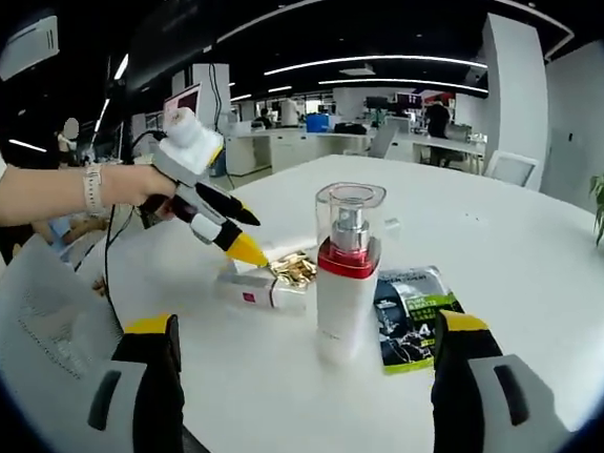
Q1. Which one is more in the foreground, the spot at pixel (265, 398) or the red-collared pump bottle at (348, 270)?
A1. The red-collared pump bottle at (348, 270).

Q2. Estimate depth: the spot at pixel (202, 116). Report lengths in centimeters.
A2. 350.6cm.

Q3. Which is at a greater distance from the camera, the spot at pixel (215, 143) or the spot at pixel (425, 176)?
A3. The spot at pixel (425, 176).

